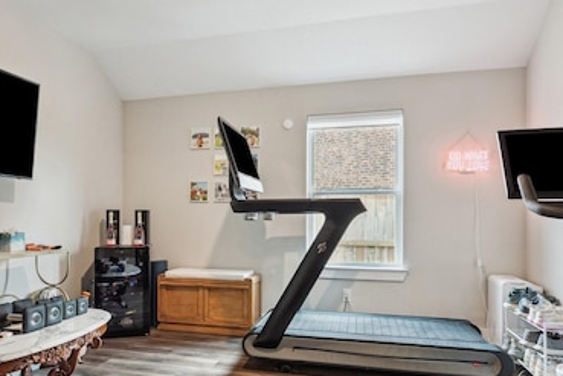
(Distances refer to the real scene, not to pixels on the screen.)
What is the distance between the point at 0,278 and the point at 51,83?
1807mm

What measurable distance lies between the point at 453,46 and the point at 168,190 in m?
3.28

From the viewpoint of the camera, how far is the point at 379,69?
3809 mm

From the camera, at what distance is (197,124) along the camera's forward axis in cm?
420

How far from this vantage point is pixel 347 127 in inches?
156

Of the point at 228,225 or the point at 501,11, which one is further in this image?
the point at 228,225

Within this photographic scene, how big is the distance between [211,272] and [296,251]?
3.11 feet

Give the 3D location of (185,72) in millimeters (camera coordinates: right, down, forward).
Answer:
(-1082, -1248, 4012)

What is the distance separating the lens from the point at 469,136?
368 centimetres

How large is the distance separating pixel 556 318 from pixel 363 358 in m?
1.26

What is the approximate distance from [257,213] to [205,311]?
1.46 meters

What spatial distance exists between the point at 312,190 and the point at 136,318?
2233 millimetres

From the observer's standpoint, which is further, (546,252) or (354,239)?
(354,239)

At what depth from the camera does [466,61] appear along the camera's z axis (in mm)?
3687

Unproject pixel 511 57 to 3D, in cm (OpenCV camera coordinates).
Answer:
(212, -119, 362)

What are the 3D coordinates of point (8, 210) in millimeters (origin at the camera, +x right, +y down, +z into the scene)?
(-2240, 188, 2778)

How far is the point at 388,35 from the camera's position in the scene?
3.51 m

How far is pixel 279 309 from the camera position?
2.72 m

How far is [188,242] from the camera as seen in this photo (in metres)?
4.10

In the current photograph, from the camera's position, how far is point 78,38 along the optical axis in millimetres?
3592
